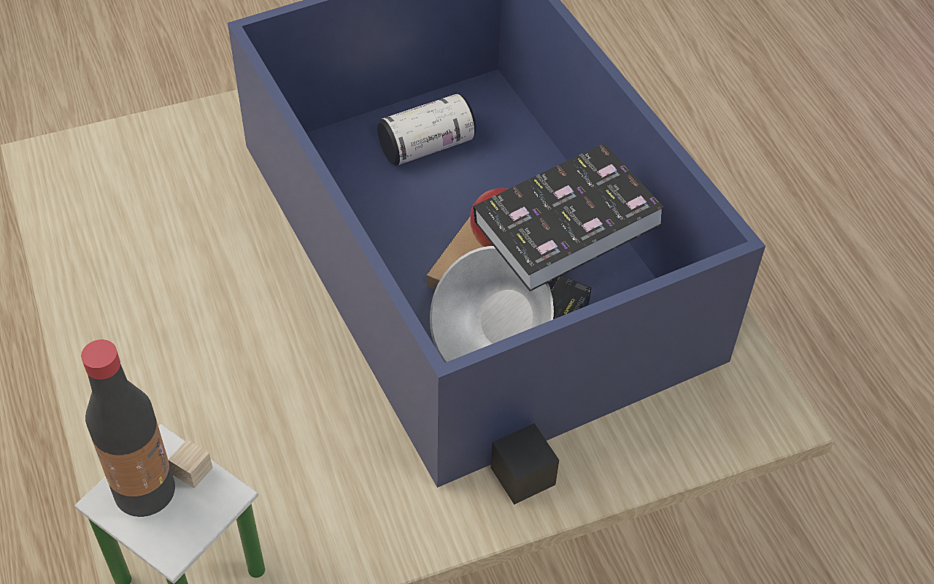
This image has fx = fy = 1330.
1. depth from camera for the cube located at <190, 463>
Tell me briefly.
The range from the camera to the cube located at <190, 463> is 1.30m.
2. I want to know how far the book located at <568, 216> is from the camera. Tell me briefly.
Measured from the camera, the book located at <568, 216> is 1.53m away.
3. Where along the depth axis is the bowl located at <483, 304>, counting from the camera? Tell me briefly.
The camera sees the bowl located at <483, 304> at a depth of 1.60m.
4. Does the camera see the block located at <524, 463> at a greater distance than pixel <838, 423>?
No.
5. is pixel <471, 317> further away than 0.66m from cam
Yes.
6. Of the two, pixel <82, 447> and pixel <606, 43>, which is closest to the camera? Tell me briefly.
Of pixel <82, 447> and pixel <606, 43>, the lower depth value goes to pixel <82, 447>.
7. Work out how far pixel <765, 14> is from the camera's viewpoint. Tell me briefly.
Along the camera's viewing axis, pixel <765, 14> is 2.99m out.
